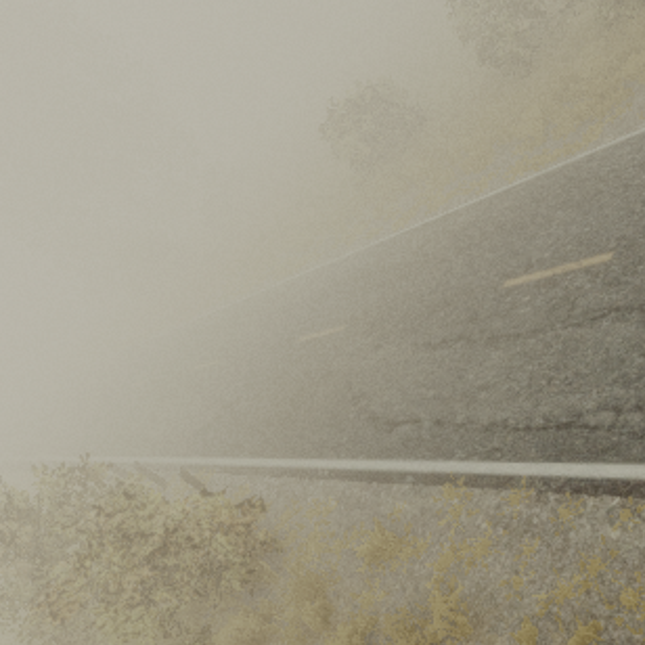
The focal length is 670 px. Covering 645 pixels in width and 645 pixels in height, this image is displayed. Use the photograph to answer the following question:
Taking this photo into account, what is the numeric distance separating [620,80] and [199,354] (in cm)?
1637

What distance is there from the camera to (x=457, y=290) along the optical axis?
12626mm

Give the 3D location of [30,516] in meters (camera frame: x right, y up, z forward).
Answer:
(-5.21, -3.57, 12.99)

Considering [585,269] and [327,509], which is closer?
[585,269]

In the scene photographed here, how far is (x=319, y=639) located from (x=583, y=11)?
1726 centimetres

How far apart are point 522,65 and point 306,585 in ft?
54.9

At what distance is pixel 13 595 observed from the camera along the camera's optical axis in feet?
44.2

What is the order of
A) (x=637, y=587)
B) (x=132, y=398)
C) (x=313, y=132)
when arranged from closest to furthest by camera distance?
(x=637, y=587), (x=132, y=398), (x=313, y=132)

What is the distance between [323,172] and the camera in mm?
32208

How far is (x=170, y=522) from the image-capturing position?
34.1 ft

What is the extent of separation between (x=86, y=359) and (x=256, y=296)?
29200 mm

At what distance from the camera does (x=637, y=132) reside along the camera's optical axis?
11761mm

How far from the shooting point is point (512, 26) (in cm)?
1883

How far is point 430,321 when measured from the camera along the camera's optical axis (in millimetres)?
12593

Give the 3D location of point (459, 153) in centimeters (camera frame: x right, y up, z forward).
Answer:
(396, 474, 1886)

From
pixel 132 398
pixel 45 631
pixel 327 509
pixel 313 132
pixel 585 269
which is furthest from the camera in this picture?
pixel 313 132

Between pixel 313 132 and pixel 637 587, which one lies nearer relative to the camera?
pixel 637 587

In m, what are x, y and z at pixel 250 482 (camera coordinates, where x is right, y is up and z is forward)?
(-1.45, -3.42, 14.45)

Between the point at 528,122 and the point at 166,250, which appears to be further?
the point at 166,250

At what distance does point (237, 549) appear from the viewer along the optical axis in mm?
11133

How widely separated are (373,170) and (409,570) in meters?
17.1
